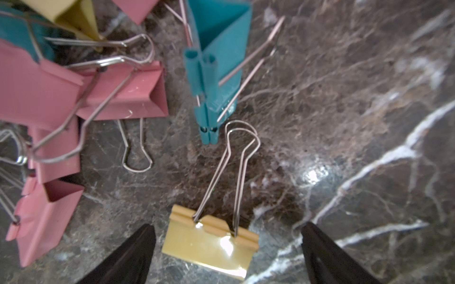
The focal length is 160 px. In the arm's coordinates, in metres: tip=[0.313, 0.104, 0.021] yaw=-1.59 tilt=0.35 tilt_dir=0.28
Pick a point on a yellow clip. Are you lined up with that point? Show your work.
Yellow clip: at (209, 243)
Where the gripper would land: (226, 233)
Offset right in the picture: about -0.009 m
Offset up in the picture: about -0.001 m
Picture right, in the arm's axes = (cos(yaw), sin(yaw)) = (cos(-1.59), sin(-1.59)) = (-0.019, -1.000)
Picture up, in the arm's axes = (-sin(yaw), cos(yaw)) = (1.000, -0.019)
Move = offset right * picture right + offset up * picture up = -0.009 * (-0.019, -1.000) + (-0.001) * (1.000, -0.019) = (-0.001, 0.009) m
Target = tip + move = (0.313, 0.104) + (-0.001, 0.009) = (0.312, 0.113) m
Distance to move = sqrt((-0.001)^2 + 0.009^2) = 0.009 m
Lined up (within 0.02 m)? 0.009 < 0.02, so yes
